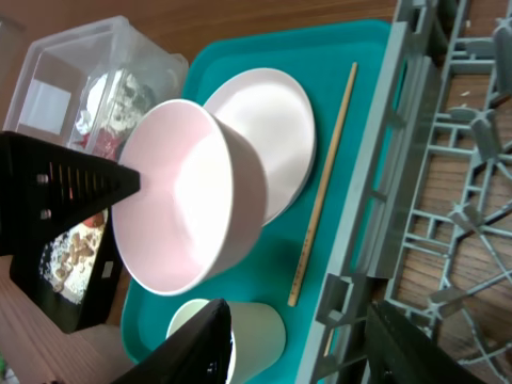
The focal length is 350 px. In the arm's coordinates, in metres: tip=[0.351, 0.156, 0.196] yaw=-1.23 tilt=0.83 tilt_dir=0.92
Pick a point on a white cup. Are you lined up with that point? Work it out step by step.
White cup: at (259, 334)
Where the gripper would land if it went straight down: (435, 290)
Error right in the picture ≈ -0.132 m
Error up in the picture ≈ -0.037 m
Picture right, in the arm's axes = (cos(yaw), sin(yaw)) = (cos(-1.23), sin(-1.23)) = (0.334, -0.942)
Picture up, in the arm's axes = (-sin(yaw), cos(yaw)) = (0.942, 0.334)
Move = error right * picture right + error up * picture up = -0.132 * (0.334, -0.942) + (-0.037) * (0.942, 0.334) = (-0.079, 0.112) m
Goal = tip + move = (0.351, 0.156) + (-0.079, 0.112) = (0.272, 0.268) m
Distance to move = sqrt((-0.079)^2 + 0.112^2) = 0.137 m
Lined up (within 0.02 m)? 0.137 >= 0.02, so no
